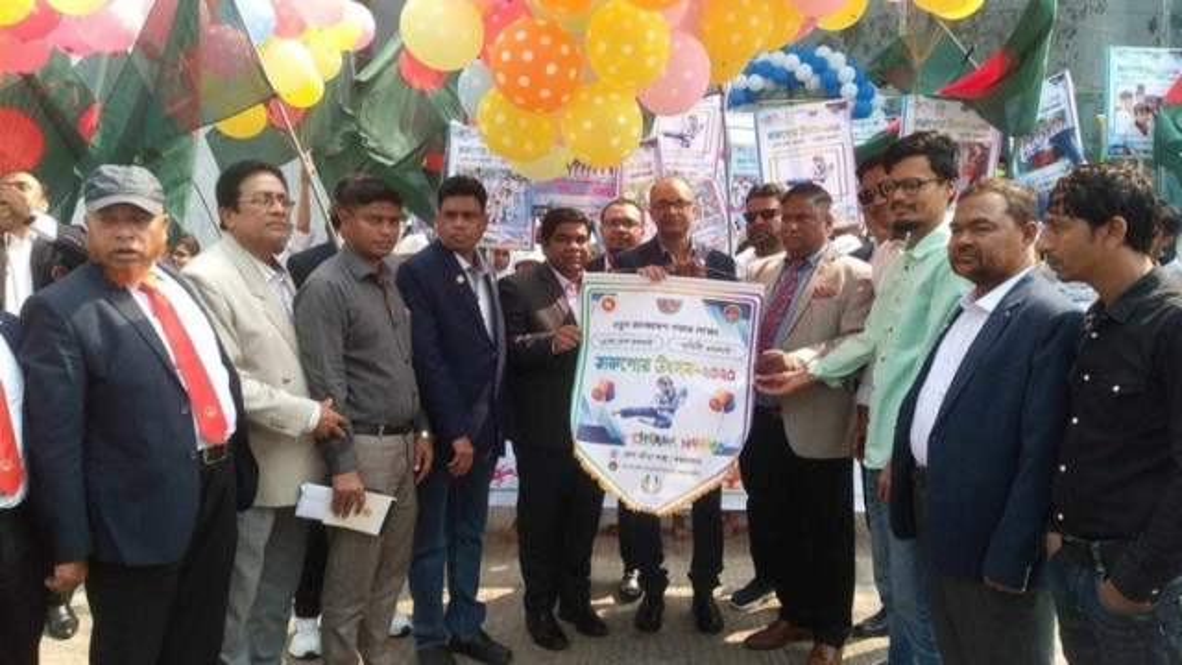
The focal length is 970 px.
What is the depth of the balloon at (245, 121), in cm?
568.4
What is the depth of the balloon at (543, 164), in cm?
464.8
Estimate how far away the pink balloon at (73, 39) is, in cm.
486.7
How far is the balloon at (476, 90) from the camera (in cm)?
483.2
